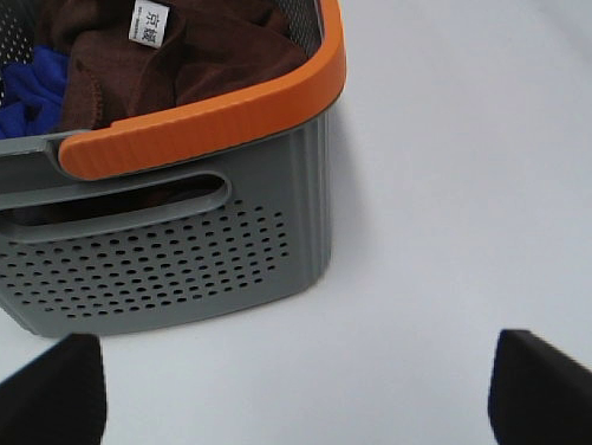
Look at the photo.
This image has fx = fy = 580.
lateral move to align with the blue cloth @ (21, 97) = Left 21.1 centimeters.
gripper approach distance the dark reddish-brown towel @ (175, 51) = 35.9 centimeters.
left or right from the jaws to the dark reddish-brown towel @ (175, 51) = Left.
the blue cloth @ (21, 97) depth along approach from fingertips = 36.8 centimeters.
